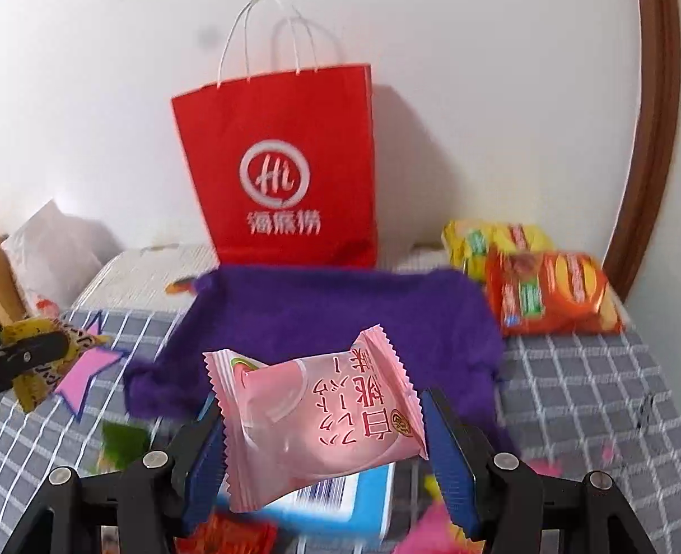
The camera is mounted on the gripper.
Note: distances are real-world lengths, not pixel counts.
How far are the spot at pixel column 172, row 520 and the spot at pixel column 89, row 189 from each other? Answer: about 70.0 centimeters
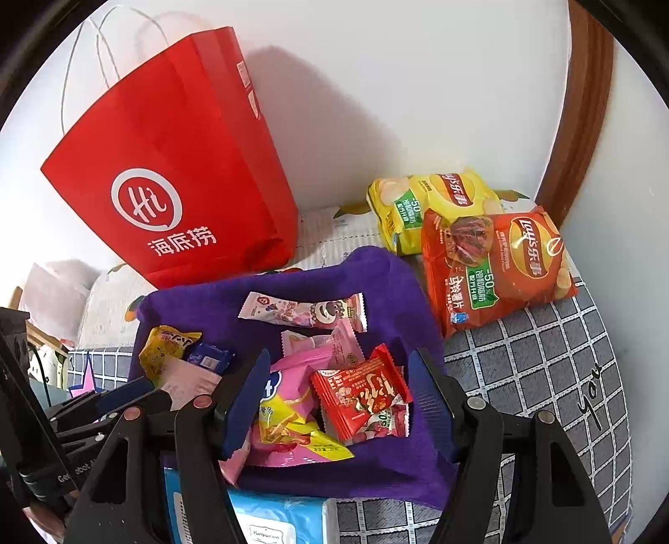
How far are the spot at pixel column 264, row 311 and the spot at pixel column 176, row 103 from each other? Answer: about 20.1 centimeters
